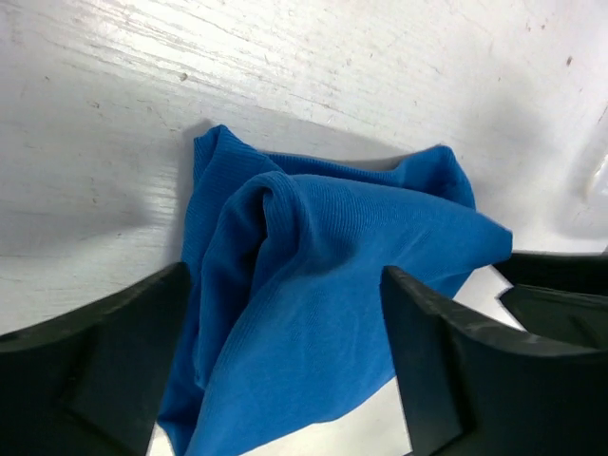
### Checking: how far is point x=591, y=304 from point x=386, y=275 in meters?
0.135

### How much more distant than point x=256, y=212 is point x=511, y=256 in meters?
0.094

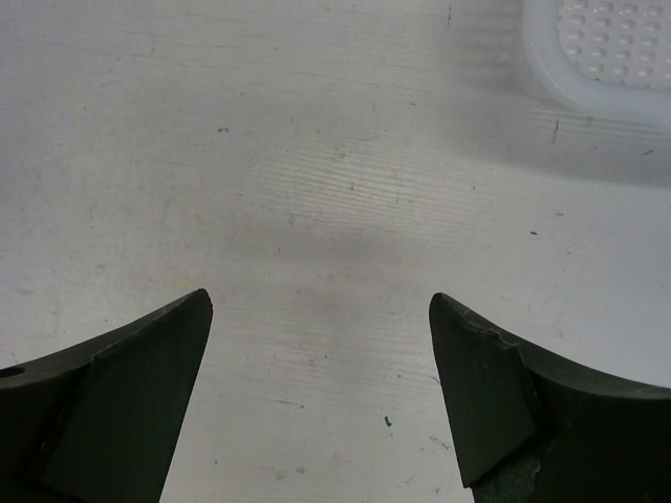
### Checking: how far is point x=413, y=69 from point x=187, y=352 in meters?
0.233

